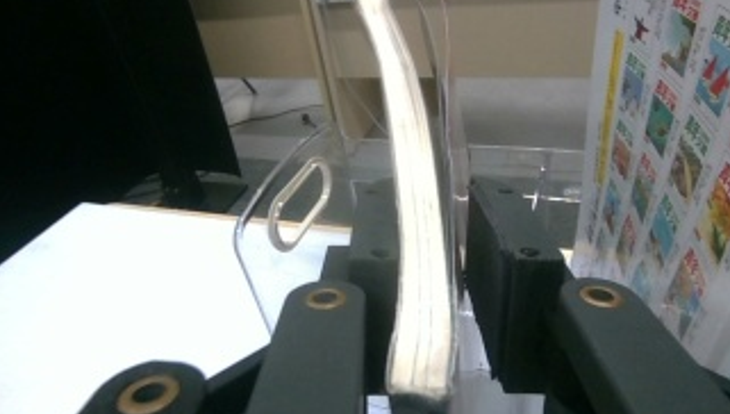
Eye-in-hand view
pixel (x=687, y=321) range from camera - 17 cm
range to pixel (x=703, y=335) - 15 cm
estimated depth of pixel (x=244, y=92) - 259 cm
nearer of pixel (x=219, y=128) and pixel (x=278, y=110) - pixel (x=219, y=128)
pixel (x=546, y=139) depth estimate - 177 cm
